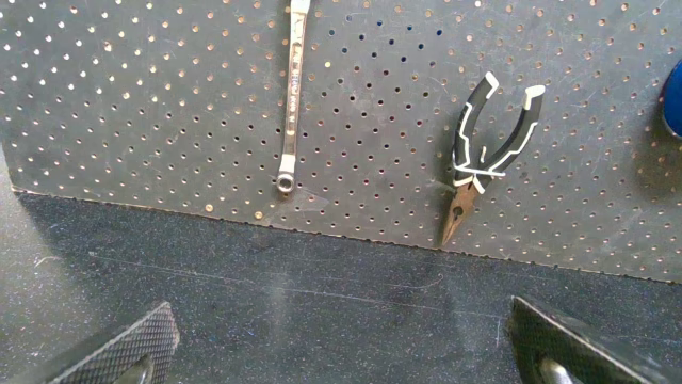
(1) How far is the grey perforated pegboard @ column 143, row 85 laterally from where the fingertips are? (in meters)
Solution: About 0.193 m left, I think.
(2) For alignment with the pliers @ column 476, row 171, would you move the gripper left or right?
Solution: It's right for the pliers @ column 476, row 171.
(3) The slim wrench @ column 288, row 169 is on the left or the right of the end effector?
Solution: Looks like left.
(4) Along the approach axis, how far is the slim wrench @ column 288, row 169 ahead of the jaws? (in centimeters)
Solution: The slim wrench @ column 288, row 169 is 23.3 cm ahead.
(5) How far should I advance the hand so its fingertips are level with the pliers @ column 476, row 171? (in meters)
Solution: The pliers @ column 476, row 171 is 0.214 m ahead.
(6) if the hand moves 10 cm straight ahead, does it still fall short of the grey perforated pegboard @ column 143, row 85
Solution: Yep
